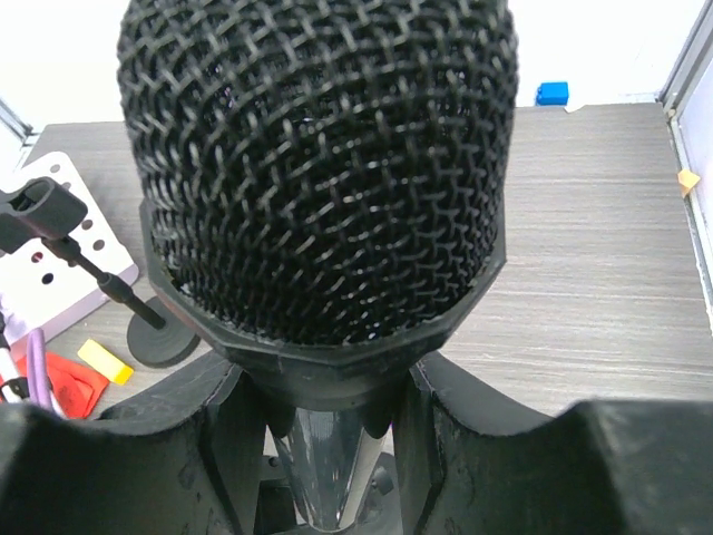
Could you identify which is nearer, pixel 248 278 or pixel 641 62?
pixel 248 278

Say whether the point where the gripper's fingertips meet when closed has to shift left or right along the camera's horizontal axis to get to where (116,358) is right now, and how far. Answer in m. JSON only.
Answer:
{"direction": "left", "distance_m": 0.311}

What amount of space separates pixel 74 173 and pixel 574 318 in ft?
2.473

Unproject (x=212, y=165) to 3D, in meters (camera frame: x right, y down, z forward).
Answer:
(-0.018, -0.013, 0.060)

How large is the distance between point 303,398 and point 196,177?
0.163 feet

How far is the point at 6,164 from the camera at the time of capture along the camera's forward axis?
37.59 inches

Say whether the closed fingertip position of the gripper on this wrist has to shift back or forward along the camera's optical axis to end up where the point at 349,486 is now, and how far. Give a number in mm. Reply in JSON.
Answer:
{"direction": "back", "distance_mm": 21}

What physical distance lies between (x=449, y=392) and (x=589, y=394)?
20.68 inches

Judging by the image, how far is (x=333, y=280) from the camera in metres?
0.067

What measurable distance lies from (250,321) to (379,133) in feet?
0.112

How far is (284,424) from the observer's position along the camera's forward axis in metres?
0.110

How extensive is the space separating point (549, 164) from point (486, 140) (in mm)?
692

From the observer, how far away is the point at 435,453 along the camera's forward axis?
0.075 m

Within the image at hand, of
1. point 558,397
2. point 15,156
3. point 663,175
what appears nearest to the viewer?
point 558,397

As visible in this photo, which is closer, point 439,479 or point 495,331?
point 439,479

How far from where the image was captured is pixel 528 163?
0.701 m

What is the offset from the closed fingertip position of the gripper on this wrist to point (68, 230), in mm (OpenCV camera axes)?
(-252, -51, 274)

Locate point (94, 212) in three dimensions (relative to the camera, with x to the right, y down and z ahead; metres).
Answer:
(-0.398, -0.084, 0.712)

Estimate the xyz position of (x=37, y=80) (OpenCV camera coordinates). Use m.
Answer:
(-0.593, -0.346, 0.865)

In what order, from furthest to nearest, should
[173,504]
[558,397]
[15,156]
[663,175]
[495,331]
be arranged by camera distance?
[15,156], [663,175], [495,331], [558,397], [173,504]

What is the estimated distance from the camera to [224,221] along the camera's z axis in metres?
0.064

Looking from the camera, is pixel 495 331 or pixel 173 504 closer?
pixel 173 504

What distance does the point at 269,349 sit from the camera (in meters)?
0.073

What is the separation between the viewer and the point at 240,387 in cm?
9.3

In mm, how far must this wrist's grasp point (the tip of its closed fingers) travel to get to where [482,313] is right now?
483

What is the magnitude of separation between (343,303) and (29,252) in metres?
0.793

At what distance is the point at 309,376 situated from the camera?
80 mm
